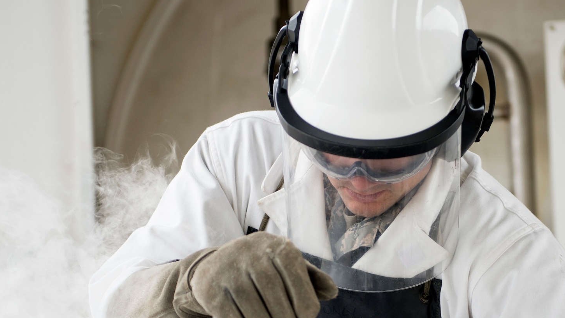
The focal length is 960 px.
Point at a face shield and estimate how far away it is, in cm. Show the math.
Location: (374, 213)
Edges: (287, 204), (458, 224)
Size in pixels = sqrt((458 - 287)^2 + (224 - 204)^2) = 172 px
Actual size ≈ 24.0 cm
Depth = focal length * actual size / size in pixels = 960 * 24.0 / 172 = 134.0 cm
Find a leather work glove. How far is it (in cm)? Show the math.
Location: (260, 289)
Edges: (188, 275), (333, 297)
Size in pixels = sqrt((333 - 188)^2 + (297 - 275)^2) = 147 px
Actual size ≈ 17.1 cm
Depth = focal length * actual size / size in pixels = 960 * 17.1 / 147 = 111.7 cm
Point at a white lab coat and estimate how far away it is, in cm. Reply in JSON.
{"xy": [478, 306], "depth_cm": 136.9}
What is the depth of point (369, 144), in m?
1.19
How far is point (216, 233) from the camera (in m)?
1.43
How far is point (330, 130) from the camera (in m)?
1.22
